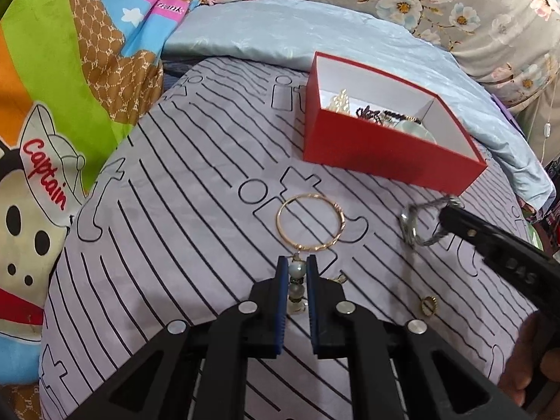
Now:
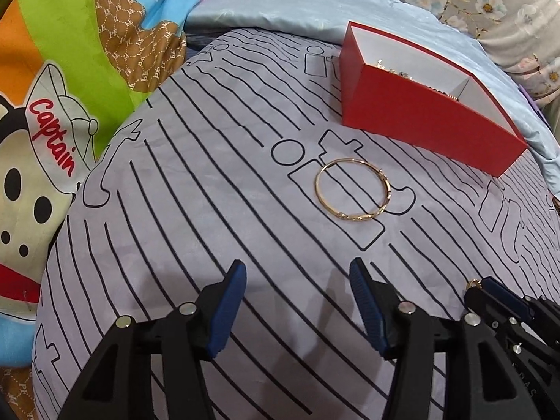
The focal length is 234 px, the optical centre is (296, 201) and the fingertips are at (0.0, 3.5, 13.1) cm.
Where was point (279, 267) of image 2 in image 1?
[246, 292]
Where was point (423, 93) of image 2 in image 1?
[376, 130]
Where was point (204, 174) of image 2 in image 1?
[181, 213]
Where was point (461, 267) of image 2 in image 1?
[413, 285]
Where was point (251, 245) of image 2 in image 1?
[223, 275]
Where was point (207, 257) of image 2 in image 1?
[188, 285]
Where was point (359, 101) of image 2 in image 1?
[316, 140]
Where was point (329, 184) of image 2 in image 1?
[288, 219]
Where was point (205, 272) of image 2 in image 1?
[187, 298]
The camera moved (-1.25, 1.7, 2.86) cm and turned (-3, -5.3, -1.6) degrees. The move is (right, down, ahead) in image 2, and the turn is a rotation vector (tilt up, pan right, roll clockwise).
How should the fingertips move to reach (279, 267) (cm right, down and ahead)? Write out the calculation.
Same point in image 1: (246, 292)
Lens distortion: too large to triangulate
Estimated depth: about 13.1 cm
Right of the camera = (x - centre x) * depth / focal length = (279 - 296) * 13.1 / 234 = -1.0 cm
Down from the camera = (y - centre y) * depth / focal length = (267 - 201) * 13.1 / 234 = 3.7 cm
From the fingertips = (right, down, depth) - fingertips = (-1.0, 3.7, 13.1) - (0.0, 3.5, 13.1) = (-1.0, 0.2, 0.0) cm
Is that point where the fingertips would close? yes
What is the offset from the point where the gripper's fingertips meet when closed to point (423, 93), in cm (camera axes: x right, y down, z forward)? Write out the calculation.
Same point in image 1: (376, 130)
Lens distortion: too large to triangulate
Estimated depth: about 15.8 cm
Right of the camera: about 10.6 cm
Down from the camera: about -9.0 cm
From the fingertips = (right, down, depth) - fingertips = (10.6, -9.0, 15.8) - (0.0, 3.5, 13.1) = (10.6, -12.5, 2.7) cm
Is that point where the fingertips would close? no
